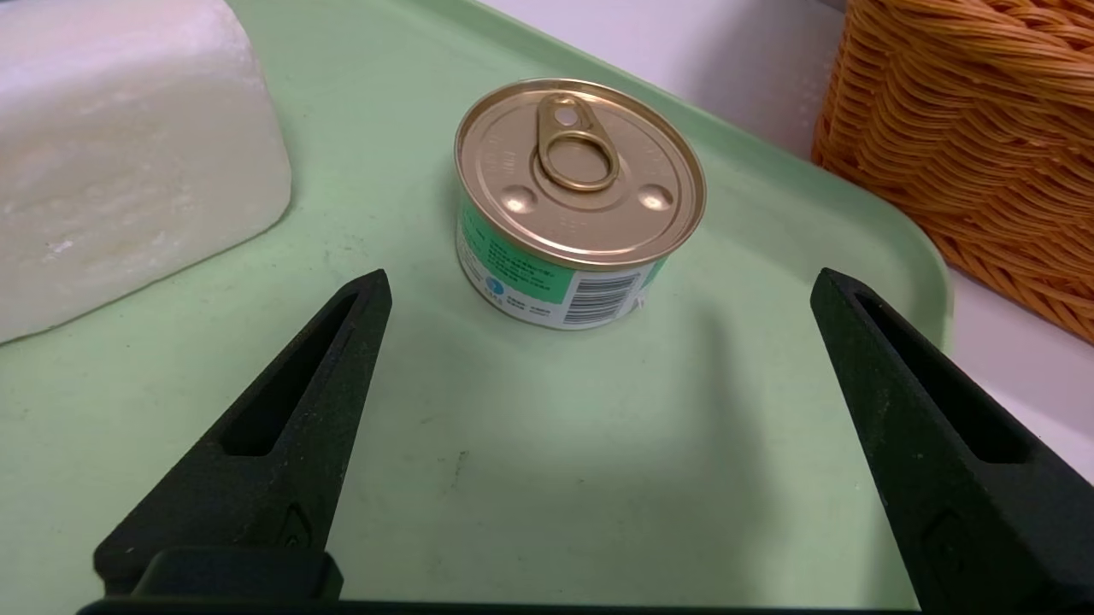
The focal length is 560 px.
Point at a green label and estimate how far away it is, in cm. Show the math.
Pixel: (537, 278)
Endpoints: (463, 227), (565, 295)
Size in pixels = sqrt((565 - 463)**2 + (295 - 227)**2) = 123 px
Physical size ~ 3.2 cm
Depth = focal length * physical size / size in pixels = 560 * 3.2 / 123 = 14.6 cm
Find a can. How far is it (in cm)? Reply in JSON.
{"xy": [579, 169], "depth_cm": 14.4}
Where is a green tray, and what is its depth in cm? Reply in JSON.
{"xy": [609, 464], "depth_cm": 13.8}
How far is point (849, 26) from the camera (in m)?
0.162
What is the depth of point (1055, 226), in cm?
17.0
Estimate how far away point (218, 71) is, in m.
0.114
